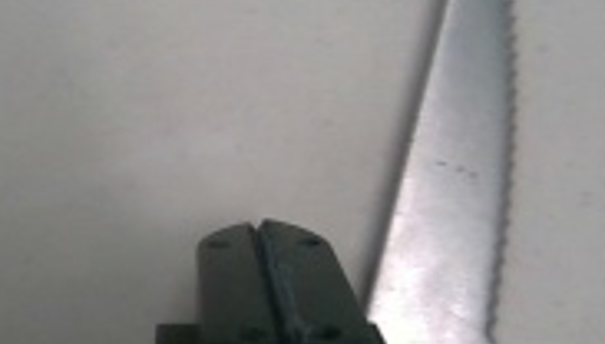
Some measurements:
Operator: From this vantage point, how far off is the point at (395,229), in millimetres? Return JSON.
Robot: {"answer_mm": 114}
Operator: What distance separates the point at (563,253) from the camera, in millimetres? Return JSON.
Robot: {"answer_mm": 116}
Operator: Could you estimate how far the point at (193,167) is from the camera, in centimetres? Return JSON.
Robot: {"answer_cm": 11.3}
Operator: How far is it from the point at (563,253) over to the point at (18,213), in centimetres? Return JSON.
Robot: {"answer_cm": 8.5}
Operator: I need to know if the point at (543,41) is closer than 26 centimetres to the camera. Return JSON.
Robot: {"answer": true}
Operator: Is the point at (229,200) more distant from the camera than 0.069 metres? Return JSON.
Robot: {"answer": true}
